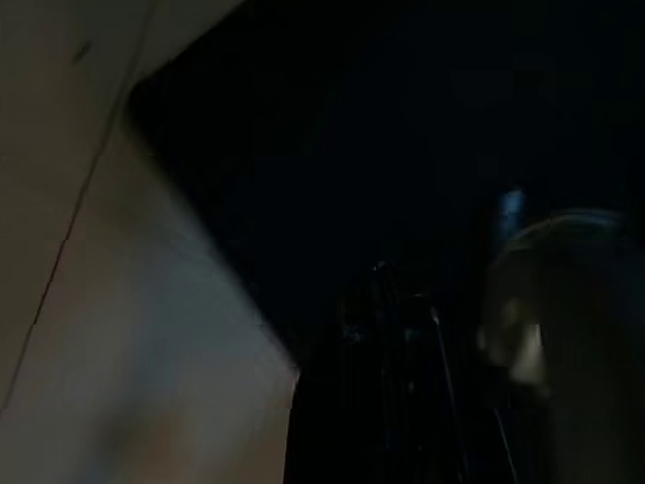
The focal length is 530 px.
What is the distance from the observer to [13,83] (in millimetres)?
804

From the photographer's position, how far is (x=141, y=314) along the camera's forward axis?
2.605 ft

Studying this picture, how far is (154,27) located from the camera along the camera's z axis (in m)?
0.704

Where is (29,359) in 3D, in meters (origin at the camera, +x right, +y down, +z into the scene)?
(-0.445, 0.179, 0.829)

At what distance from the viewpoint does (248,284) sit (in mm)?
712

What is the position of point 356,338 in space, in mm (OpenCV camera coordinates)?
(6, 16, 88)

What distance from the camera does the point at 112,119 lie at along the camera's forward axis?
29.32 inches

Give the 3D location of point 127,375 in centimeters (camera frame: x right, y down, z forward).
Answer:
(-29.5, 20.2, 82.4)

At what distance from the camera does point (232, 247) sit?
0.702 metres

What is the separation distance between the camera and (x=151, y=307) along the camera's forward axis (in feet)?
2.591

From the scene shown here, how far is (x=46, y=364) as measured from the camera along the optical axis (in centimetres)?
82.7

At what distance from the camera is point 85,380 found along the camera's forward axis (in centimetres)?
82.5

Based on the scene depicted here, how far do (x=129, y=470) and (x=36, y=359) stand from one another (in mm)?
223
